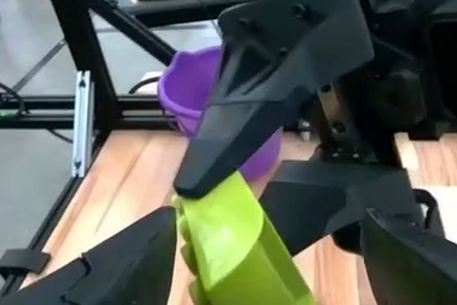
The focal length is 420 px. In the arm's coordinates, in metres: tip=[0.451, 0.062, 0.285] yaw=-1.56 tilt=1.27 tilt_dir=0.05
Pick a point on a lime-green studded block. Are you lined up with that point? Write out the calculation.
Lime-green studded block: pixel (249, 287)
Spot straight below the gripper: (271, 223)
Offset right in the image ≈ -0.006 m
Offset up in the image ≈ -0.022 m
Image right, in the arm's axes = (cos(yaw), sin(yaw)) = (cos(-1.56), sin(-1.56)) = (0.011, -1.000)
Image up, in the arm's axes = (-sin(yaw), cos(yaw)) = (1.000, 0.011)
Move = offset right * image right + offset up * image up = -0.006 * (0.011, -1.000) + (-0.022) * (1.000, 0.011) = (-0.022, 0.006) m
New position = tip + move = (0.451, 0.062) + (-0.022, 0.006) = (0.429, 0.068) m
Length of the move = sqrt((-0.022)^2 + 0.006^2) = 0.023 m
Lined up (within 0.02 m)? 0.023 >= 0.02, so no
